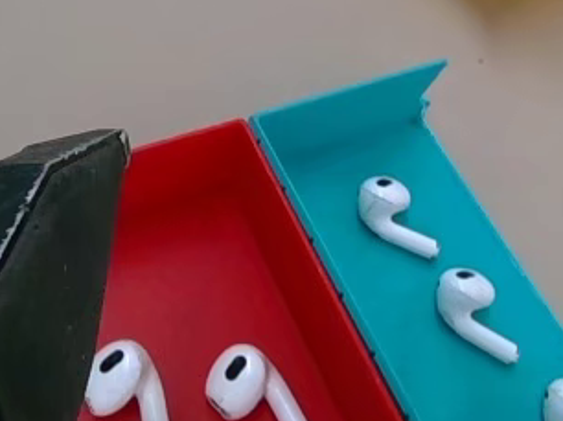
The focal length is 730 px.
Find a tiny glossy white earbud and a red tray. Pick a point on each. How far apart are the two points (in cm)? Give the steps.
Tiny glossy white earbud: at (466, 293), depth ≈ 20.5 cm
Red tray: at (216, 269), depth ≈ 20.2 cm
Offset in the image plane ≈ 7.0 cm
Depth offset = 20.5 - 20.2 = 0.3 cm
Straight-line distance = √(offset in the image plane² + depth offset²) = √(7.0² + 0.3²) = 7.0 cm
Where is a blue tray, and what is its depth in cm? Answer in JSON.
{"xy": [335, 140], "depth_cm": 23.1}
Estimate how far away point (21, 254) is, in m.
0.07
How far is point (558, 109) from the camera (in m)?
0.27
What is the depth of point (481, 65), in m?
0.28
